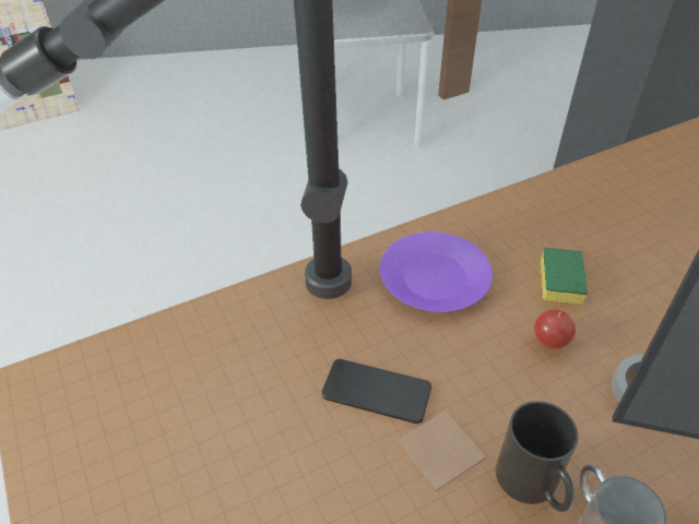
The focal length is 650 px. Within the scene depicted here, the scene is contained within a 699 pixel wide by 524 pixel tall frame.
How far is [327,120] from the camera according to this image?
868mm

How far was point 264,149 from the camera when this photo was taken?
2.499 meters

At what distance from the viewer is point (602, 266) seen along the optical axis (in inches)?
45.18

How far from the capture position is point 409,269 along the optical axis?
1.142m

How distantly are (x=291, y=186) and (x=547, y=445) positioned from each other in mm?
1628

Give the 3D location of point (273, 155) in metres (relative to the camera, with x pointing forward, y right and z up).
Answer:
(2.468, -0.290, 0.407)

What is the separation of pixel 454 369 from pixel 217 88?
217.5 cm

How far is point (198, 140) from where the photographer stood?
254.4cm

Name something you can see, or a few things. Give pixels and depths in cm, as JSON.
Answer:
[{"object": "plate", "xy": [436, 271], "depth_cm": 113.7}, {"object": "phone", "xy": [377, 391], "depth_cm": 95.7}, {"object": "mug", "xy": [619, 500], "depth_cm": 80.1}, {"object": "sponge", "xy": [564, 275], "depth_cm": 109.2}]

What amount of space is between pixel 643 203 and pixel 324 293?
669 millimetres

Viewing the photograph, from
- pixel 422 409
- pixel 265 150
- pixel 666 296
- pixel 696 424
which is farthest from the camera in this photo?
pixel 265 150

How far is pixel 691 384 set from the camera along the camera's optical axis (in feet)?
2.348

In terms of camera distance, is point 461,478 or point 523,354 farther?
point 523,354

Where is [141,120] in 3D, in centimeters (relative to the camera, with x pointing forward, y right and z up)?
(264.7, -85.2, 57.9)

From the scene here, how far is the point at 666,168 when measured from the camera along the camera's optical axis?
4.429 ft

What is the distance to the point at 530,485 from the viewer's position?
0.808 metres

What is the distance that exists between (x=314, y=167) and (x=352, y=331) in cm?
28.2

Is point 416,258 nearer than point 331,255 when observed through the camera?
No
